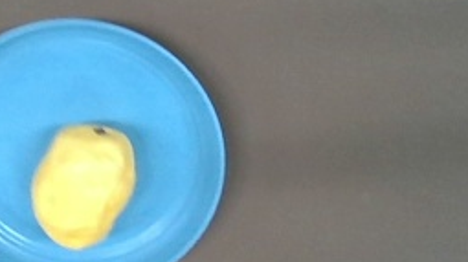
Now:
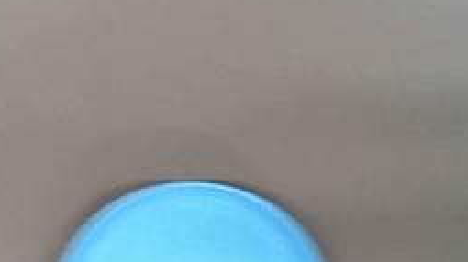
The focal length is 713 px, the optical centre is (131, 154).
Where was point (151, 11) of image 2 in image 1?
out of view
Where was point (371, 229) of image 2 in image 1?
[270, 57]
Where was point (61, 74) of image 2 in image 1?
out of view
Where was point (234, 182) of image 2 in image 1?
[109, 17]
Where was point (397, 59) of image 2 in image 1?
out of view
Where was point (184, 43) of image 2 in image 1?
out of view
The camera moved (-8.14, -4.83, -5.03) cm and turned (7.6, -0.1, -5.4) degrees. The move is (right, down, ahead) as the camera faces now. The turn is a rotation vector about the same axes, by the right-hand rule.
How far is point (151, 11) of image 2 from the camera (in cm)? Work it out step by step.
In image 1: out of view, so can't triangulate
Depth by eye: about 48.6 cm
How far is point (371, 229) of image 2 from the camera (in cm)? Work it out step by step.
In image 1: (270, 57)
Lens distortion: small
With the camera's turn undone = (270, 57) rotated by (-7.6, 0.1, 5.4) degrees = (274, 165)
Shift in x = 274 - 371 = -97 px
Pixels from centre = 274 - 131 = 143 px
Depth = (focal length * move right - pixels from centre * move ahead) / shift = (713 * (-8.14) - 143 * (-5.03)) / (-97) = (-5803.82 - (-719.29)) / (-97) = -5084.53 / (-97) = 52.4 cm
